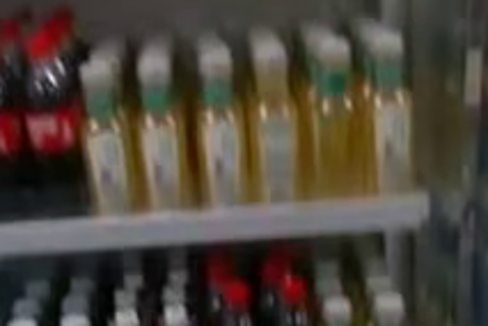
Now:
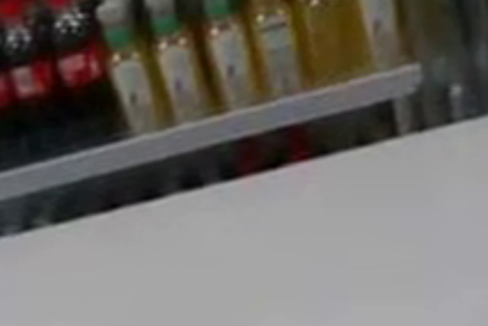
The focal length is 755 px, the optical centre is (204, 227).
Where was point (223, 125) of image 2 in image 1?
[203, 223]
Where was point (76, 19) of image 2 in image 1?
[56, 74]
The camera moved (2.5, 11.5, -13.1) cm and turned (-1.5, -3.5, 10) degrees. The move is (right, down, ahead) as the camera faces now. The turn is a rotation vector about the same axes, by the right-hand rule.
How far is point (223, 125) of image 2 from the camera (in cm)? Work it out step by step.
In image 1: (203, 223)
Lens distortion: small
With the camera's turn undone = (203, 223) rotated by (1.5, 3.5, -10) degrees = (247, 200)
Shift in y = 200 − 125 = 75 px
Pixels from centre = 200 − 227 = -27 px
Depth = (focal length × move down − pixels from centre × move ahead) ÷ shift = (755 × 11.5 − (-27) × (-13.1)) ÷ 75 = (8682.5 − 353.7) ÷ 75 = 8328.8 ÷ 75 = 111.1 cm
